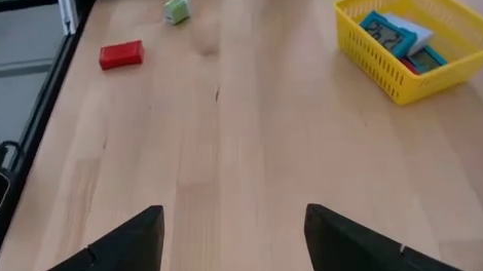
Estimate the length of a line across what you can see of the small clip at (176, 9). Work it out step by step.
Actual span ≈ 4.3 cm
Edge pixels: (165, 15), (189, 3)
Span in pixels = √((189 - 165)² + (15 - 3)²) = 27 px
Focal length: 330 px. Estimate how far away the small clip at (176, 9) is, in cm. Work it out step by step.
Distance from the camera = focal length · actual span / span in pixels = 330 · 4.3 / 27 = 52.6 cm
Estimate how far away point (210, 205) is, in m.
0.34
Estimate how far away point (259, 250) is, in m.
0.30
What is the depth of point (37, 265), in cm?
33.2
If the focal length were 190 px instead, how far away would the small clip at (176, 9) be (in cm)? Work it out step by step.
Distance from the camera = focal length · actual span / span in pixels = 190 · 4.3 / 27 = 30.3 cm
